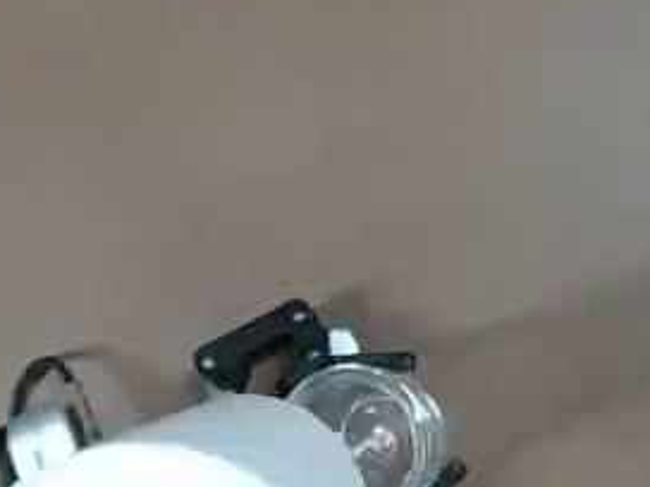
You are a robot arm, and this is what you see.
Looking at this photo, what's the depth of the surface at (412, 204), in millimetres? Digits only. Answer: 466
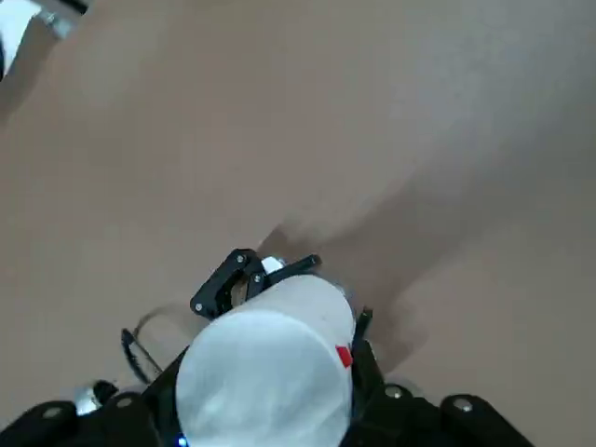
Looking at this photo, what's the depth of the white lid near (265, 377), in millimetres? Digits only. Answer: 112
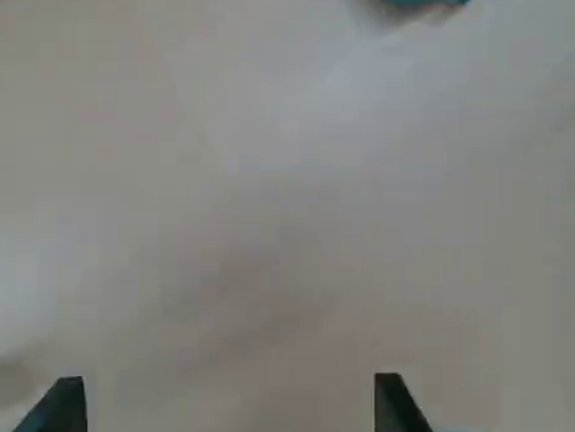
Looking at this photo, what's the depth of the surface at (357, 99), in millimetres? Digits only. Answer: 516
